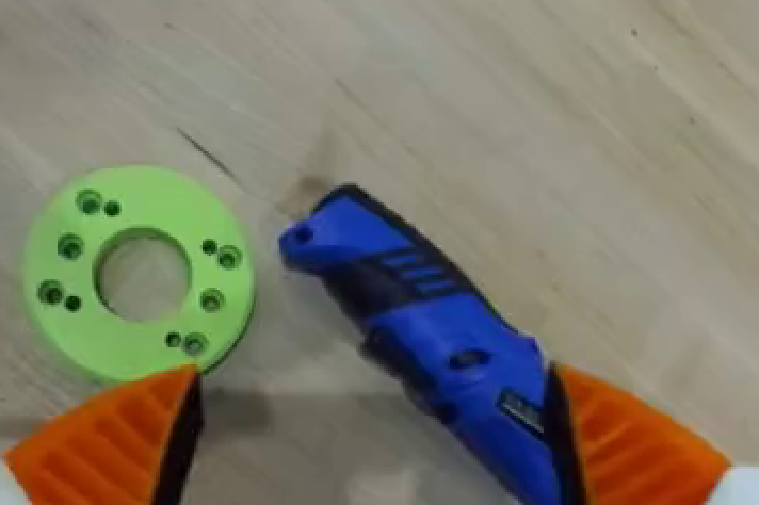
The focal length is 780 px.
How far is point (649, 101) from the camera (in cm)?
38.3
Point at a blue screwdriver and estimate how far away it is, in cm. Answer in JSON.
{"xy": [435, 356], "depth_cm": 30.4}
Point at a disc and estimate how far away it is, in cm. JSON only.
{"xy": [139, 271], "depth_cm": 31.8}
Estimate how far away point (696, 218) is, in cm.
38.6
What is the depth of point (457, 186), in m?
0.356
